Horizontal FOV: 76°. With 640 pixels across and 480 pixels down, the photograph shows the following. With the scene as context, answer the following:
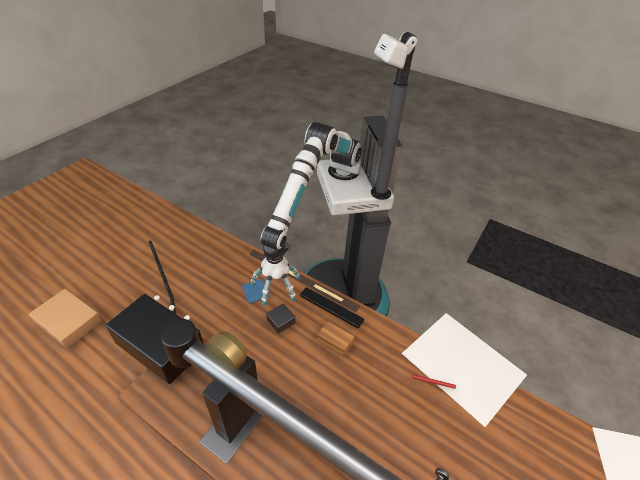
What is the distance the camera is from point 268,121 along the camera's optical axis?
14.714 ft

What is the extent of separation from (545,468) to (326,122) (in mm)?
3840

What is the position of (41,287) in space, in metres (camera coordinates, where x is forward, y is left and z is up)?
(1.791, 1.221, -0.208)

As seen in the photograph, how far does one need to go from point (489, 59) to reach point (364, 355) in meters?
4.77

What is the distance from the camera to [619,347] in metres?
2.60

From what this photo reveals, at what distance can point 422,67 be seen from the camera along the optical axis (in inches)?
219.35

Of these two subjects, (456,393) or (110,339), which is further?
(110,339)

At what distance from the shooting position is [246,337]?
65.06 inches

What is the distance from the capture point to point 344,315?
1.73m

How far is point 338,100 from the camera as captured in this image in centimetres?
491.5

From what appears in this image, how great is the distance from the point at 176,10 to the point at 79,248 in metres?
3.81

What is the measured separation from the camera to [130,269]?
188.4 centimetres

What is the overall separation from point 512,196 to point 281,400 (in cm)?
328.1

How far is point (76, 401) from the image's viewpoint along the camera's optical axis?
1442mm

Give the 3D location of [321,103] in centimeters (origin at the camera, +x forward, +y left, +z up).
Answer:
(484.1, -1.8, 161.8)

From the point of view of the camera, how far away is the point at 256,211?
133.88 inches

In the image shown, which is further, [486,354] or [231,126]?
[231,126]

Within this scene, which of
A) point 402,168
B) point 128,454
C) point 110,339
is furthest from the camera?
point 402,168

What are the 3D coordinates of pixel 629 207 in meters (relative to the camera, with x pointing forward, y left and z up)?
(3.640, -2.758, 0.290)

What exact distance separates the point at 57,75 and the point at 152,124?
0.91m

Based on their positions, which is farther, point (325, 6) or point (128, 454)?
point (325, 6)

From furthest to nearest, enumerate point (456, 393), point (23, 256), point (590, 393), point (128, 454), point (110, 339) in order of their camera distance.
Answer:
point (590, 393), point (23, 256), point (110, 339), point (456, 393), point (128, 454)

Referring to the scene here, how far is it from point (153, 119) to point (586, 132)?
4.80 metres
